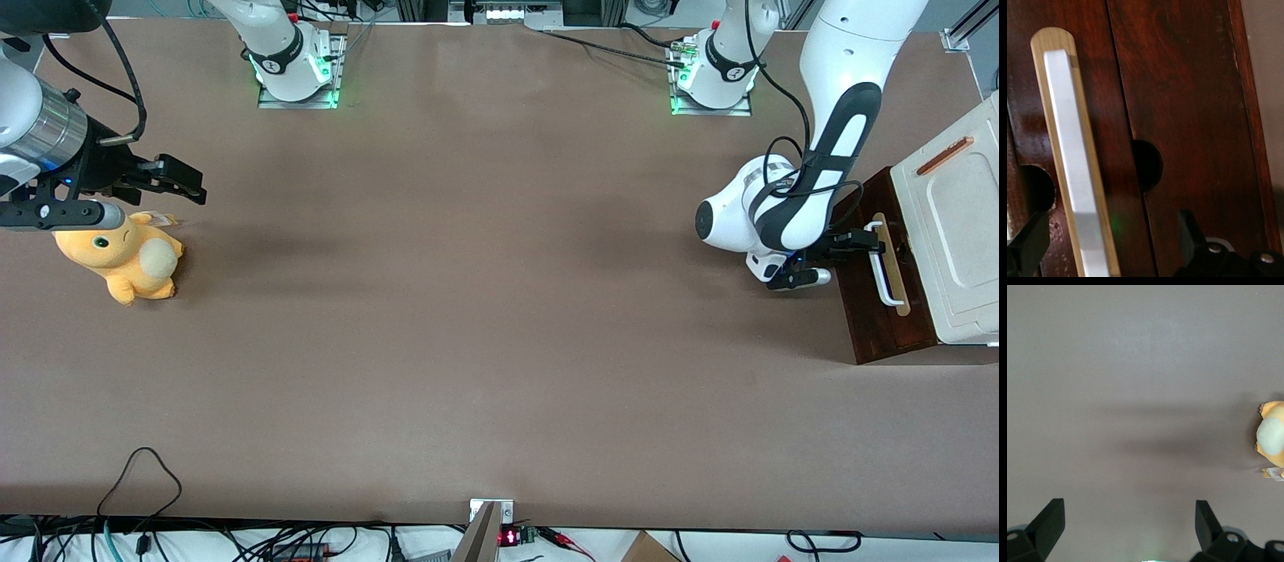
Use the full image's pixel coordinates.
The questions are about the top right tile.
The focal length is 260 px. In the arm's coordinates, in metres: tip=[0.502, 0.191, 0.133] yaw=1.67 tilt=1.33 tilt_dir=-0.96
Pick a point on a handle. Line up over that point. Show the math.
Handle: at (1074, 172)
Where the gripper would land: (1110, 204)
Offset right in the image: about -0.009 m
Offset up in the image: about 0.028 m
Image right, in the arm's axes = (cos(yaw), sin(yaw)) = (cos(1.67), sin(1.67)) = (-0.099, 0.995)
Image up, in the arm's axes = (-sin(yaw), cos(yaw)) = (-0.995, -0.099)
Move = offset right * image right + offset up * image up = -0.009 * (-0.099, 0.995) + 0.028 * (-0.995, -0.099) = (-0.027, -0.012) m
New position = tip + move = (0.502, 0.191) + (-0.027, -0.012) = (0.475, 0.179) m
Distance to move = sqrt((-0.027)^2 + (-0.012)^2) = 0.030 m
Already lined up (within 0.02 m)? 0.030 >= 0.02, so no
